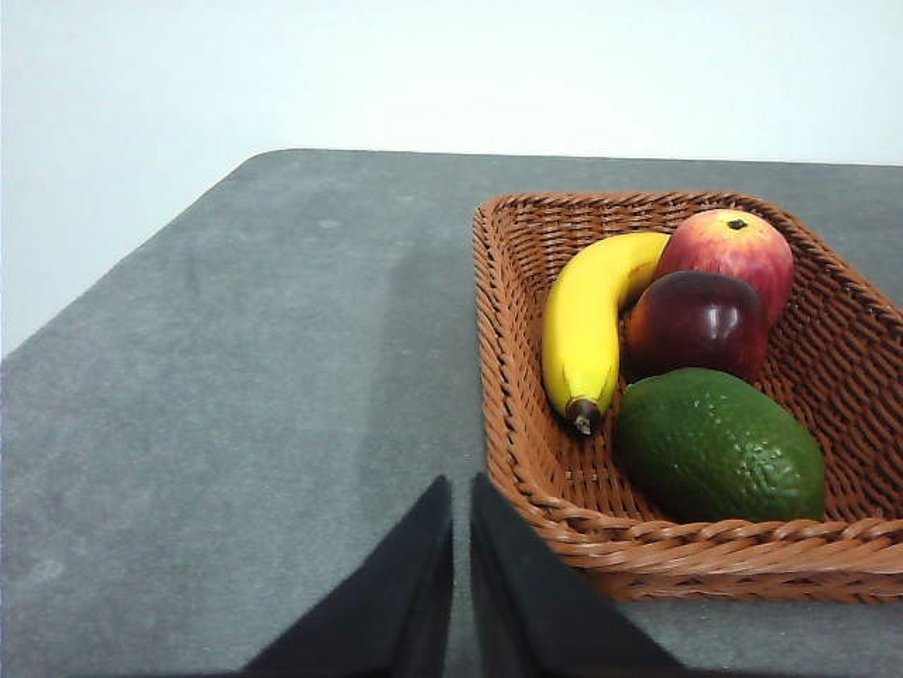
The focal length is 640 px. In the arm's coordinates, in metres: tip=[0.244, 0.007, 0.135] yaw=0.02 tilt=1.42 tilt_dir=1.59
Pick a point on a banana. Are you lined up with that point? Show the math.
Banana: pixel (586, 325)
Where the gripper would land if it went straight down: below the image
Error right in the image: about 0.060 m
Error up in the image: about 0.180 m
Image right, in the arm's axes = (cos(yaw), sin(yaw)) = (cos(0.02), sin(0.02)) = (1.000, 0.020)
Image up, in the arm's axes = (-sin(yaw), cos(yaw)) = (-0.020, 1.000)
Move = error right * image right + error up * image up = 0.060 * (1.000, 0.020) + 0.180 * (-0.020, 1.000) = (0.056, 0.181) m
Goal = tip + move = (0.244, 0.007) + (0.056, 0.181) = (0.300, 0.188) m
Distance to move = sqrt(0.056^2 + 0.181^2) = 0.189 m
Lined up (within 0.02 m)? 0.189 >= 0.02, so no
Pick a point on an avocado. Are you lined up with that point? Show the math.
Avocado: pixel (720, 445)
Where the gripper would land if it went straight down: below the image
Error right in the image: about 0.091 m
Error up in the image: about 0.088 m
Image right, in the arm's axes = (cos(yaw), sin(yaw)) = (cos(0.02), sin(0.02)) = (1.000, 0.020)
Image up, in the arm's axes = (-sin(yaw), cos(yaw)) = (-0.020, 1.000)
Move = error right * image right + error up * image up = 0.091 * (1.000, 0.020) + 0.088 * (-0.020, 1.000) = (0.089, 0.090) m
Goal = tip + move = (0.244, 0.007) + (0.089, 0.090) = (0.333, 0.097) m
Distance to move = sqrt(0.089^2 + 0.090^2) = 0.127 m
Lined up (within 0.02 m)? 0.127 >= 0.02, so no
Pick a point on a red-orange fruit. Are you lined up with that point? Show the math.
Red-orange fruit: pixel (727, 247)
Where the gripper would land if it went straight down: below the image
Error right in the image: about 0.135 m
Error up in the image: about 0.217 m
Image right, in the arm's axes = (cos(yaw), sin(yaw)) = (cos(0.02), sin(0.02)) = (1.000, 0.020)
Image up, in the arm's axes = (-sin(yaw), cos(yaw)) = (-0.020, 1.000)
Move = error right * image right + error up * image up = 0.135 * (1.000, 0.020) + 0.217 * (-0.020, 1.000) = (0.131, 0.220) m
Goal = tip + move = (0.244, 0.007) + (0.131, 0.220) = (0.375, 0.227) m
Distance to move = sqrt(0.131^2 + 0.220^2) = 0.256 m
Lined up (within 0.02 m)? 0.256 >= 0.02, so no
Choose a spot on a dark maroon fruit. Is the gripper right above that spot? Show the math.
Dark maroon fruit: pixel (694, 322)
Where the gripper would land if it went straight down: below the image
Error right in the image: about 0.104 m
Error up in the image: about 0.164 m
Image right, in the arm's axes = (cos(yaw), sin(yaw)) = (cos(0.02), sin(0.02)) = (1.000, 0.020)
Image up, in the arm's axes = (-sin(yaw), cos(yaw)) = (-0.020, 1.000)
Move = error right * image right + error up * image up = 0.104 * (1.000, 0.020) + 0.164 * (-0.020, 1.000) = (0.101, 0.166) m
Goal = tip + move = (0.244, 0.007) + (0.101, 0.166) = (0.345, 0.173) m
Distance to move = sqrt(0.101^2 + 0.166^2) = 0.194 m
Lined up (within 0.02 m)? 0.194 >= 0.02, so no
